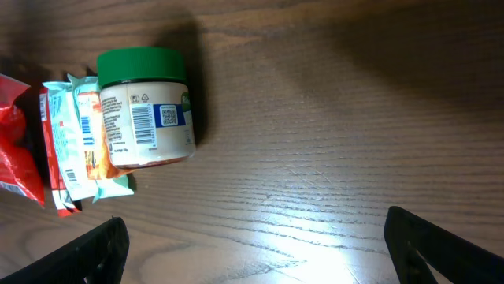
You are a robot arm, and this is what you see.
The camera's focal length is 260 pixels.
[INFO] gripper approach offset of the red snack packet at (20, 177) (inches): 7
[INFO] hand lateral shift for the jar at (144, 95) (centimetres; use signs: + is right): -7
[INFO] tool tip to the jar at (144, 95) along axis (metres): 0.10
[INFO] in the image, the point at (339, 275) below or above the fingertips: below
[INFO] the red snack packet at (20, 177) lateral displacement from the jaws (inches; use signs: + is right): -10
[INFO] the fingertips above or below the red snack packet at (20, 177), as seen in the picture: below
